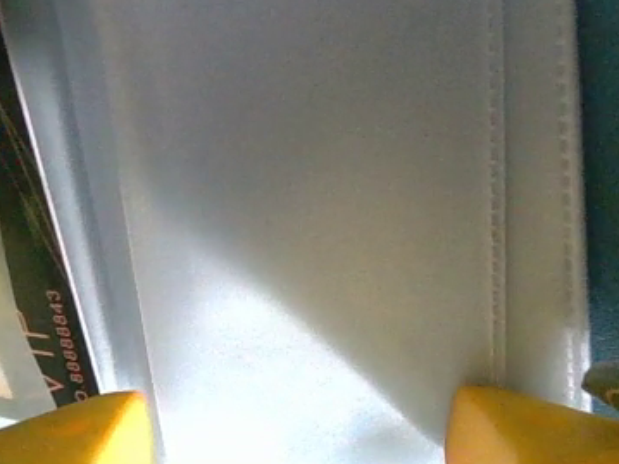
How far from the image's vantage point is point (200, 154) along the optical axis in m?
0.094

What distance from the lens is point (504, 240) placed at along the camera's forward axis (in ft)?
0.281

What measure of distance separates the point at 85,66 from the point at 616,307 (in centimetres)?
7.9

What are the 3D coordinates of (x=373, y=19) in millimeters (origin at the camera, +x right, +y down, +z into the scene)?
(8, -25, 79)

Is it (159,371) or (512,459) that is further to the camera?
(159,371)

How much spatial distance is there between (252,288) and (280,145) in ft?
0.076

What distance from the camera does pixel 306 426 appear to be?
0.108 metres

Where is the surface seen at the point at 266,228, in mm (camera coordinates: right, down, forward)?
(-6, -1, 95)

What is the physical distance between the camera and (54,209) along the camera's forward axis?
0.345 feet

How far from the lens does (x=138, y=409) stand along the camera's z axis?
9.0cm

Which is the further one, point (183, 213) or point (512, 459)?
point (183, 213)

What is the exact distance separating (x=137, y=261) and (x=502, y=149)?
5.9 cm

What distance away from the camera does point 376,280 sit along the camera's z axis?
3.67 inches

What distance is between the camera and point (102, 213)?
0.106 metres

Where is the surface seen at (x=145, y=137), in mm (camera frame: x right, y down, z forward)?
(-24, -14, 96)

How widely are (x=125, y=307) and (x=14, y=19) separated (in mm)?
48

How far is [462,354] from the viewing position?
0.093 metres

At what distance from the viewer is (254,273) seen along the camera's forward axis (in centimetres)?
9.9

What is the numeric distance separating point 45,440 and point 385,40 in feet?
0.199

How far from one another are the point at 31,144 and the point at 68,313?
0.029m

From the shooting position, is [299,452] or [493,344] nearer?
[493,344]
